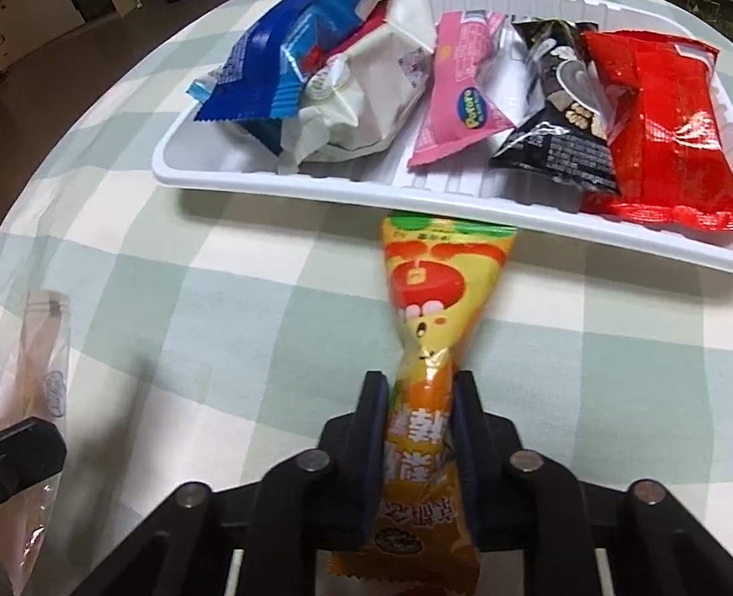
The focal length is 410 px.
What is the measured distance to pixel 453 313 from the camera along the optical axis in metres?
0.109

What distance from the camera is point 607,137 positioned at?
0.141m

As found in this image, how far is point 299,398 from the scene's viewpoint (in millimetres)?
137

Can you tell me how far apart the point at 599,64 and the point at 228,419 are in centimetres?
22.8

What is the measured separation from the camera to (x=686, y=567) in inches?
1.55

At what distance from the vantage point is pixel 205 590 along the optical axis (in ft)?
0.170

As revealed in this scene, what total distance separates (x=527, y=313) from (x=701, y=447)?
8.3 centimetres

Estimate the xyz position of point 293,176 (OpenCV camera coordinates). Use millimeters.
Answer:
(-28, -45, 146)

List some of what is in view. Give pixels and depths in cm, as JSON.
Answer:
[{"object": "yellow-orange snack packet", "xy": [440, 299], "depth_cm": 11.3}, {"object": "white tray", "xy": [550, 212], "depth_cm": 11.8}]

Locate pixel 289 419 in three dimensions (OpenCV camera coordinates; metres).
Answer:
(-0.027, 0.041, 0.134)

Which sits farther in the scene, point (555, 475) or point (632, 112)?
point (632, 112)

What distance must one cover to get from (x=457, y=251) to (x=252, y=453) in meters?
0.096

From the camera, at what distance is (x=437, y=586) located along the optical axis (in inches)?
3.40

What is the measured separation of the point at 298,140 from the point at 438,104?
6.4cm

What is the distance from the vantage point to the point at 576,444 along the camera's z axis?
0.112m

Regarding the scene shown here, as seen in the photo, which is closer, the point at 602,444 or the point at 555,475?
the point at 555,475

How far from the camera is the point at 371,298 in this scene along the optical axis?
14.8 cm

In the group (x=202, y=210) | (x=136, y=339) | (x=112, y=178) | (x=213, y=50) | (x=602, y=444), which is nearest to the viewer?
(x=602, y=444)
